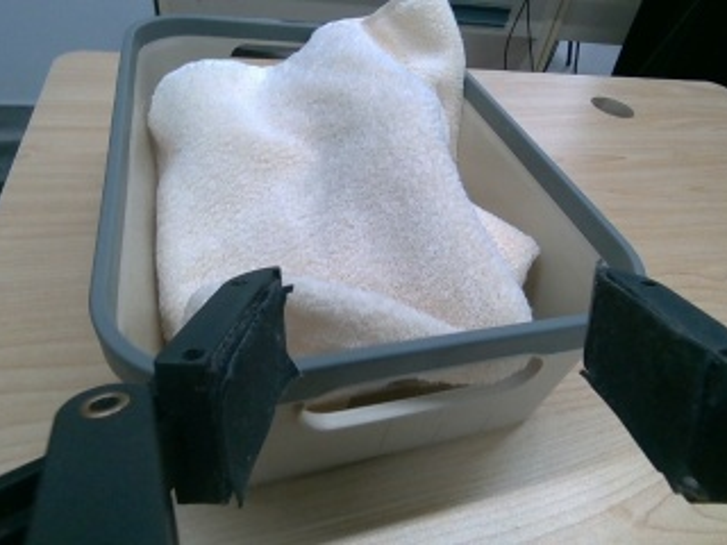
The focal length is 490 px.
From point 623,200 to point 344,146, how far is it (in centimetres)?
28.0

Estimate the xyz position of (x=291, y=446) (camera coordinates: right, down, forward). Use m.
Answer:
(-0.025, 0.061, 0.173)

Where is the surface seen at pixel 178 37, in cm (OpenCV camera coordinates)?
(-11.3, -14.4, 30.4)

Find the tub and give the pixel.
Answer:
(121, 228)

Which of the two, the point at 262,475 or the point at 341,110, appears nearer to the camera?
the point at 262,475

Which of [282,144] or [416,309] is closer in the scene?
[416,309]

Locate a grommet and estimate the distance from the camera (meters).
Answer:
(612, 107), 0.532 meters

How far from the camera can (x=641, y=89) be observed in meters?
0.592

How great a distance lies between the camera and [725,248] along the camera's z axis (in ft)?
1.194

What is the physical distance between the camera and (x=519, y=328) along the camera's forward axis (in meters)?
0.153

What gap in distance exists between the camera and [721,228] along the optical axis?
0.384 meters

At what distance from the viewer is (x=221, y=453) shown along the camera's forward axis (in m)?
0.071

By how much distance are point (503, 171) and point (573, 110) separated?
30.9 centimetres

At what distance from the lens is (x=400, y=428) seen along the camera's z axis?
185 mm

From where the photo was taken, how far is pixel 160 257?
211mm

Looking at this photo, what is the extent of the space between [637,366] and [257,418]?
66 millimetres

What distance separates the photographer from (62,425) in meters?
0.063

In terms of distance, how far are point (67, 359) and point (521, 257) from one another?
0.698 ft

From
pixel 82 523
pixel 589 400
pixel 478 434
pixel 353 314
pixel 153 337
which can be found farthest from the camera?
pixel 589 400
